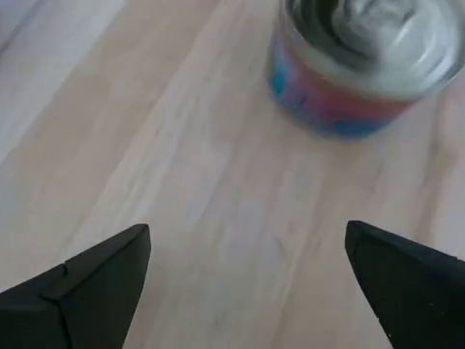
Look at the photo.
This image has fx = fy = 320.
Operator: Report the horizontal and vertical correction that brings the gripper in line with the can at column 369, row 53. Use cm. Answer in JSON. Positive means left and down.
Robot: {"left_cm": -5.2, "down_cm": -6.0}
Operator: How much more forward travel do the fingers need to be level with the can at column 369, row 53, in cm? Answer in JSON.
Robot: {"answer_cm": 4.2}
